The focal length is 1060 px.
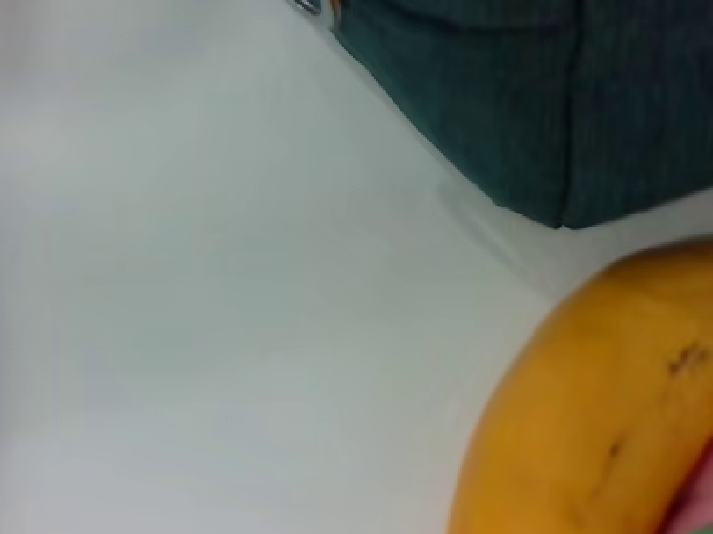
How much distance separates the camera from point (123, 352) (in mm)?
242

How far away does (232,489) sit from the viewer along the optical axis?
23.6 cm

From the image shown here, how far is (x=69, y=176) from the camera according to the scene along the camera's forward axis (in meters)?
0.247

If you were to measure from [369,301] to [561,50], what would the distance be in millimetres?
83

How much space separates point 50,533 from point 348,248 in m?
0.095

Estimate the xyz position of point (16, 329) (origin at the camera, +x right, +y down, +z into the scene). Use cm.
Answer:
(-7.9, 1.5, 24.6)

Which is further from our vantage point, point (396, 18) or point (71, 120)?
point (71, 120)

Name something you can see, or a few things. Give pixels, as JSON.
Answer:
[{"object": "banana", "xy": [585, 476]}]

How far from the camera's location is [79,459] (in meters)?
0.241

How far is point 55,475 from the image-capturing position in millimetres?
242

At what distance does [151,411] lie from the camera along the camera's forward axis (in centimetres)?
24.0

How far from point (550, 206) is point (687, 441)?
0.158 feet

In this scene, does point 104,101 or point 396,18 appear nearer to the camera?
point 396,18

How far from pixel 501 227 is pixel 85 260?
95 millimetres

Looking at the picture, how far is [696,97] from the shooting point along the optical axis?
175mm

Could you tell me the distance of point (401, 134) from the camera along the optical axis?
237mm

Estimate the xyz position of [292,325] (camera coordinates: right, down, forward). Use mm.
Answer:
(-14, 13, 237)
